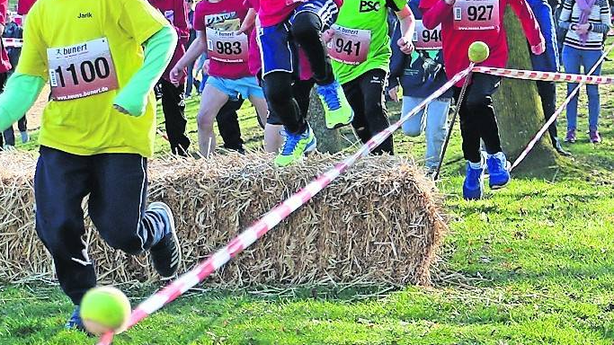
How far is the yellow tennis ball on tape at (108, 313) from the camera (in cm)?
603.7
